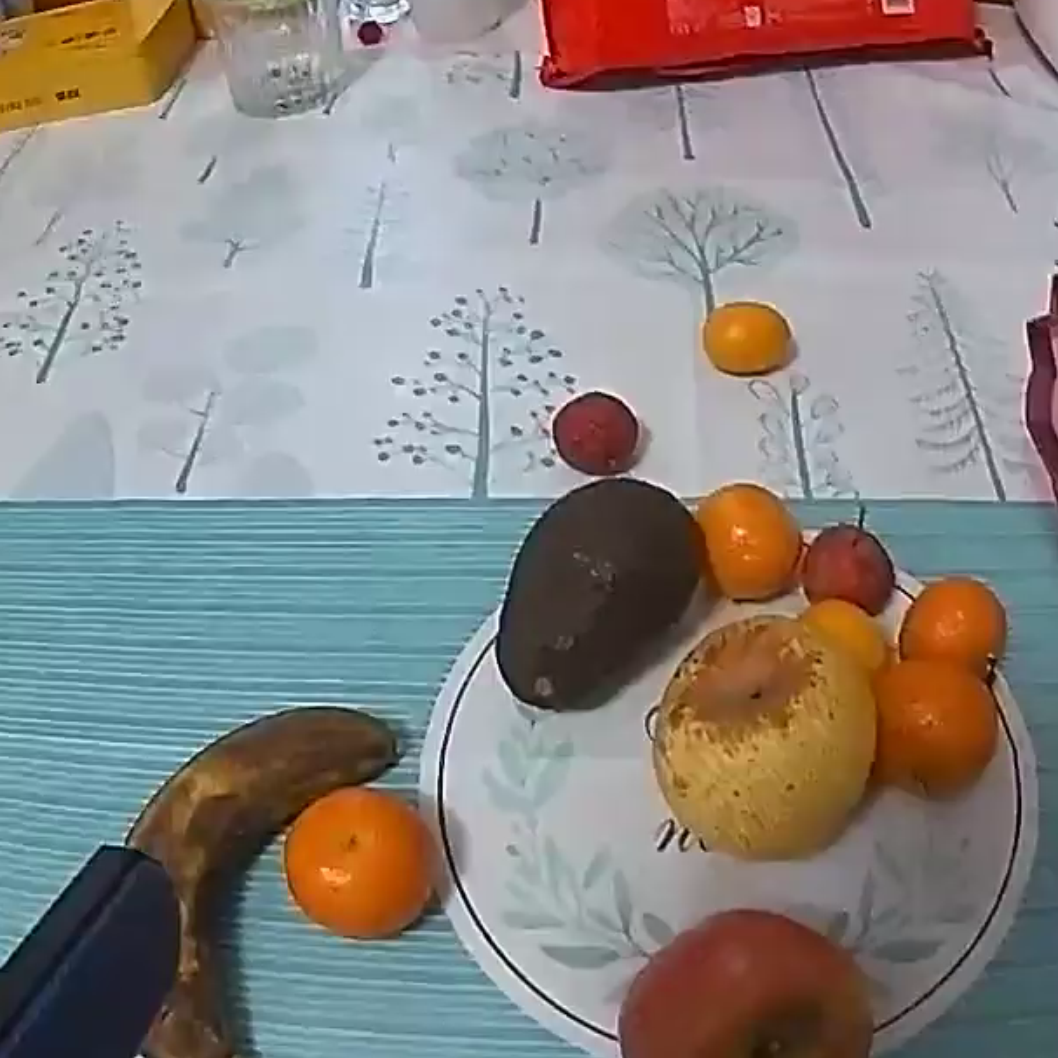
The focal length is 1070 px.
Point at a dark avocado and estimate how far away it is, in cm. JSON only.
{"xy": [598, 588], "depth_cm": 33.1}
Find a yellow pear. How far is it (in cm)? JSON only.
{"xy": [764, 736], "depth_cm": 28.1}
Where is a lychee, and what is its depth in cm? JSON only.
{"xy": [593, 431], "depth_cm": 40.1}
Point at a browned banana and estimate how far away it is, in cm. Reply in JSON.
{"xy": [232, 858], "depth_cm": 31.0}
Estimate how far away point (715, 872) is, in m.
0.322
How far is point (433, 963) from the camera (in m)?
0.304
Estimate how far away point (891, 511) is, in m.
0.408
